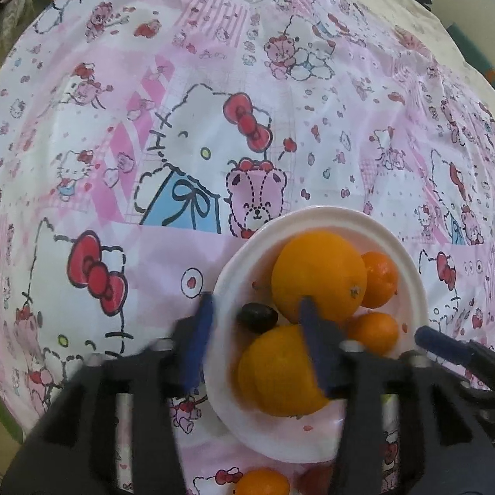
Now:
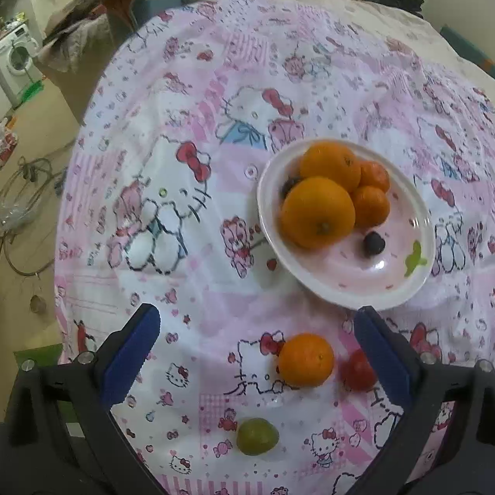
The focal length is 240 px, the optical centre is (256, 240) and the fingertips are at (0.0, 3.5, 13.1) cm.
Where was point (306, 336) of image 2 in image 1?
[263, 470]
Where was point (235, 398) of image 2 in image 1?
out of view
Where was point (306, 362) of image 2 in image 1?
out of view
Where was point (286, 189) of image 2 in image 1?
[251, 324]
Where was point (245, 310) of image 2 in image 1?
[195, 457]
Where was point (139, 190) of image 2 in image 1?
[33, 327]
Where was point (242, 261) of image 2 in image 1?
[187, 415]
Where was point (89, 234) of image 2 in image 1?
[3, 347]
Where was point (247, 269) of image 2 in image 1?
[194, 422]
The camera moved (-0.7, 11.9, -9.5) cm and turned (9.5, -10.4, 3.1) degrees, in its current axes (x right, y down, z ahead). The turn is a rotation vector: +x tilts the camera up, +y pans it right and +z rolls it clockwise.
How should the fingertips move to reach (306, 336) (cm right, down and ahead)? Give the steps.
Match in image 1: (263, 470)
Lens distortion: too large to triangulate
Depth by eye ≈ 17.0 cm
Right of the camera ≈ 3.8 cm
Down from the camera ≈ 7.3 cm
From the fingertips = (right, down, depth) - fingertips = (3.8, 7.3, 17.0) - (0.0, 3.5, 13.1) = (3.8, 3.8, 3.9) cm
Is that point where the fingertips would close? no
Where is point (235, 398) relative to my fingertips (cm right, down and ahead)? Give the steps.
Match in image 1: out of view, so can't triangulate
Depth by eye ≈ 15.2 cm
Right of the camera ≈ -1.5 cm
Down from the camera ≈ 12.0 cm
From the fingertips = (right, down, depth) - fingertips = (-1.5, 12.0, 15.2) - (0.0, 3.5, 13.1) = (-1.5, 8.5, 2.1) cm
Is that point where the fingertips would close? no
